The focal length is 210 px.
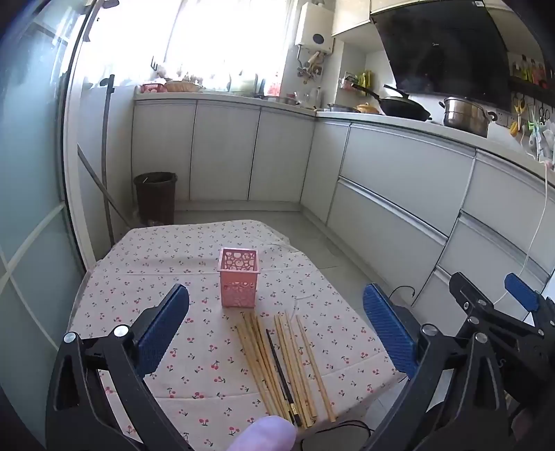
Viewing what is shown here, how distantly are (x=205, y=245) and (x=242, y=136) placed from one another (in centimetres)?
89.7

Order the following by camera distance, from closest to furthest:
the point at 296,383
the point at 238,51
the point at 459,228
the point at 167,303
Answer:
the point at 167,303
the point at 296,383
the point at 459,228
the point at 238,51

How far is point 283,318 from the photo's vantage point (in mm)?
403

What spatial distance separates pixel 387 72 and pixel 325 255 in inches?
60.04

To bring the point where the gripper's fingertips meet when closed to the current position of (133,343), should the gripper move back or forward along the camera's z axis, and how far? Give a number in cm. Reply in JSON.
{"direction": "back", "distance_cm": 7.3}

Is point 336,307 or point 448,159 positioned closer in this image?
point 336,307

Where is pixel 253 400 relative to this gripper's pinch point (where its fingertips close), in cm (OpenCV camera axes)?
(-3.5, 22.1, 10.8)

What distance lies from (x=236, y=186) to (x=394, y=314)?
4.527 ft

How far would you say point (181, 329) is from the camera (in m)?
0.330

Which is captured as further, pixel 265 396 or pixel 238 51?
pixel 238 51

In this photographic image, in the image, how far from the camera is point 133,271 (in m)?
0.428

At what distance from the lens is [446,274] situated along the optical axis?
0.563 metres

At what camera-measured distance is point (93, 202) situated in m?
0.596

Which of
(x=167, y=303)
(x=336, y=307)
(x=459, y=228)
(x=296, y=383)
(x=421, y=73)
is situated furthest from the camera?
(x=421, y=73)

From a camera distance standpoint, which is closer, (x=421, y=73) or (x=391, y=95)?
(x=421, y=73)

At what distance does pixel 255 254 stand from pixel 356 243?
76.2 cm

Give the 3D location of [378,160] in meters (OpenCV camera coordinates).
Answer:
(0.463, -0.302, 0.867)

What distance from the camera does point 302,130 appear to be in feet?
4.408

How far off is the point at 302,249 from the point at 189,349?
0.917 m

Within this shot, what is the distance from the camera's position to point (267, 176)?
4.660 ft

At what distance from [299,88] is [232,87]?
2.021ft

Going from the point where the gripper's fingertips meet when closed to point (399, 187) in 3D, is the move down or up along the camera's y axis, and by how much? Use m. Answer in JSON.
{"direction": "up", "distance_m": 0.198}

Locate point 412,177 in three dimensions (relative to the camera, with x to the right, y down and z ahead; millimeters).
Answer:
(529, -191, 702)

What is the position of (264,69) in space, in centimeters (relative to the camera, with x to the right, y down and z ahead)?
(-11.8, -141.7, 154.7)

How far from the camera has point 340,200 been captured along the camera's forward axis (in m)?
1.156

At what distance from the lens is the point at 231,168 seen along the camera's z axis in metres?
1.310

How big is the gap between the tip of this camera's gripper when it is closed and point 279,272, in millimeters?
417
